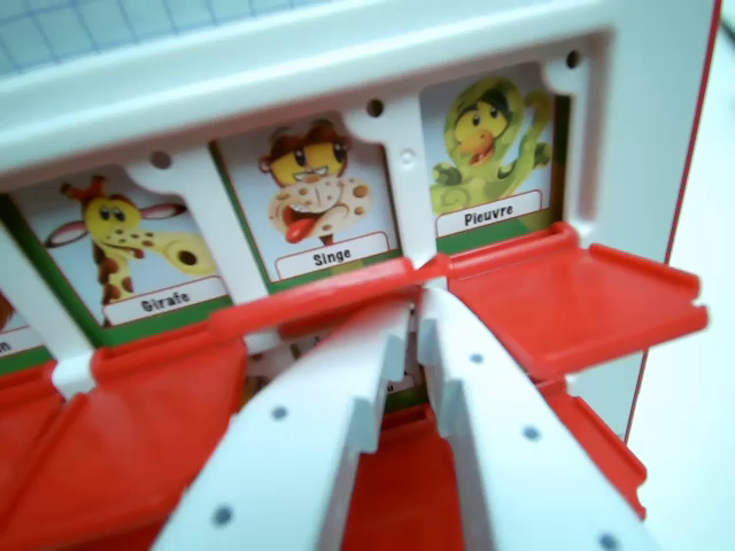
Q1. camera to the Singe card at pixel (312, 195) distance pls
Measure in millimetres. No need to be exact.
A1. 67 mm, roughly.

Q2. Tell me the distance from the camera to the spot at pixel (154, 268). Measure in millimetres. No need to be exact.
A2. Depth: 68 mm.

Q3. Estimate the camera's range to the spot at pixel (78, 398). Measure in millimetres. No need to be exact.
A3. About 63 mm.

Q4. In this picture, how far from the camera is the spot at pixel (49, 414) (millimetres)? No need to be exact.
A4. It's roughly 62 mm from the lens.

